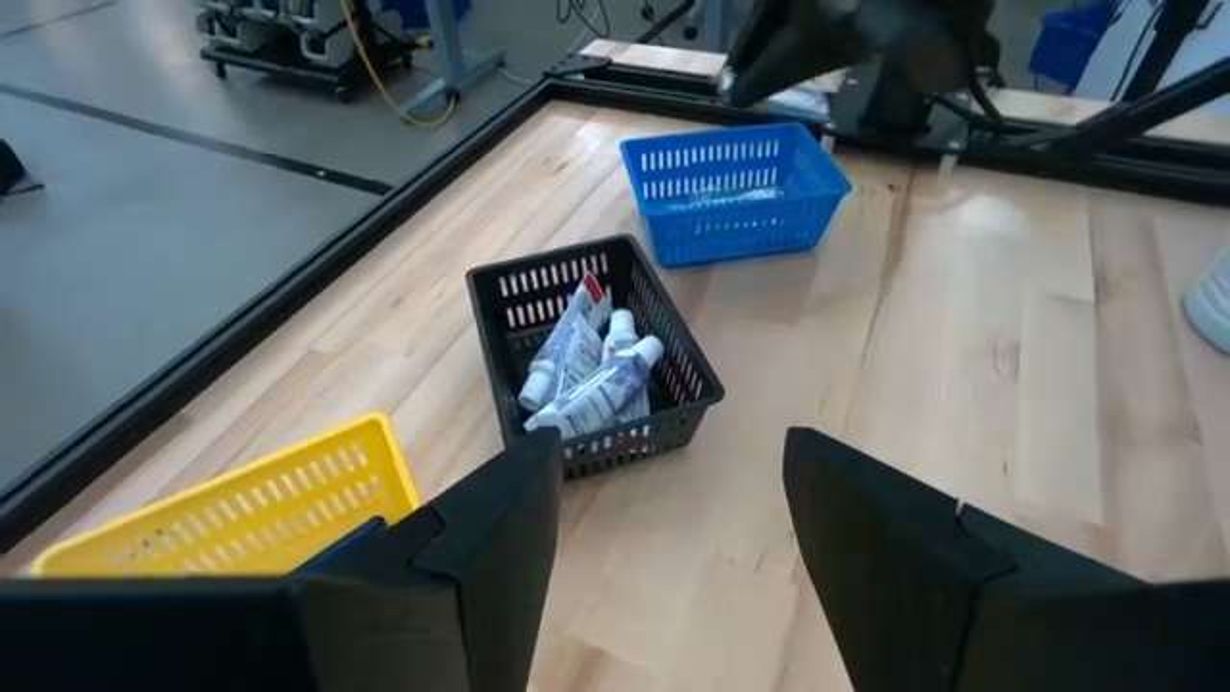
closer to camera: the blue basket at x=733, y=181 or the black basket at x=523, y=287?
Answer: From the camera's viewpoint, the closer of the blue basket at x=733, y=181 and the black basket at x=523, y=287 is the black basket.
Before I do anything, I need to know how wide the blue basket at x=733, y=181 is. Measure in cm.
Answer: The physical width of the blue basket at x=733, y=181 comes out to 16.5 centimetres.
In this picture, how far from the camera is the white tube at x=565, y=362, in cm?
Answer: Relative to the camera, the white tube at x=565, y=362 sits at a depth of 37.6 centimetres.
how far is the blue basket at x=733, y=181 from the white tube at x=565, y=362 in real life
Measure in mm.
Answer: The distance from the white tube at x=565, y=362 to the blue basket at x=733, y=181 is 258 millimetres.
